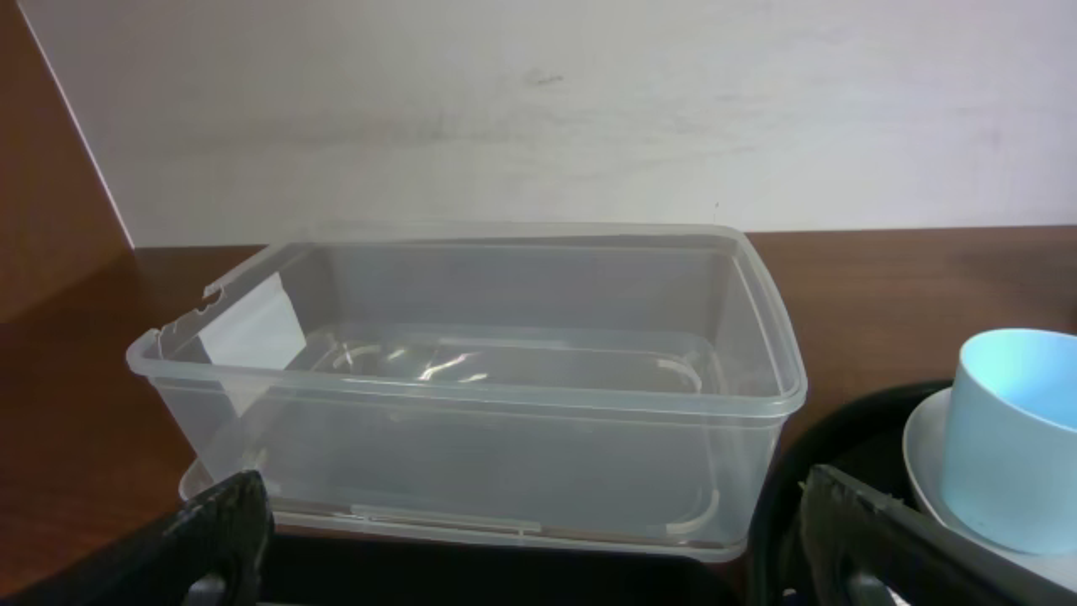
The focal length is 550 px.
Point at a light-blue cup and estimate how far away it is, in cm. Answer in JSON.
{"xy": [1012, 426], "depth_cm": 22.5}
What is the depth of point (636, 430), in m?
0.223
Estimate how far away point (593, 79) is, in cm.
54.7
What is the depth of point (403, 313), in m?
0.442
